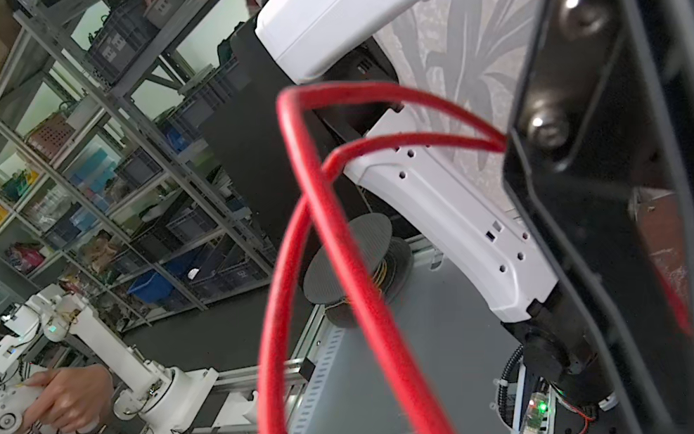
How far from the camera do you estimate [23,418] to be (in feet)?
2.385

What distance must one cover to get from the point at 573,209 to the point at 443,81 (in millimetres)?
630

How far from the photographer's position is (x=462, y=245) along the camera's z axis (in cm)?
38.7

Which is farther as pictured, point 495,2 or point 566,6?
point 495,2

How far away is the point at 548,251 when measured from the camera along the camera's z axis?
0.082 meters

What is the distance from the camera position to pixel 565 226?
0.257ft

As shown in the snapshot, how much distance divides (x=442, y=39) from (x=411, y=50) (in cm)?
4.5

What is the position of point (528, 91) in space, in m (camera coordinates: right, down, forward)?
(0.032, -0.020, 0.086)

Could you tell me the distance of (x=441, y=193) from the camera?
38.8cm

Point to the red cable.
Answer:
[271, 380]

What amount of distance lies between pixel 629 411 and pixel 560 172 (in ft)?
0.134

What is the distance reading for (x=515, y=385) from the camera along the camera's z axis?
1.721ft

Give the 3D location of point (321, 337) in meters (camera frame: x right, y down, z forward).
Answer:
(-0.046, 0.210, 0.860)

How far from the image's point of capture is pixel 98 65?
8.307ft

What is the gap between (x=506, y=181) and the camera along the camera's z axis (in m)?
0.100

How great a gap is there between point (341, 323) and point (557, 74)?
2.591 ft
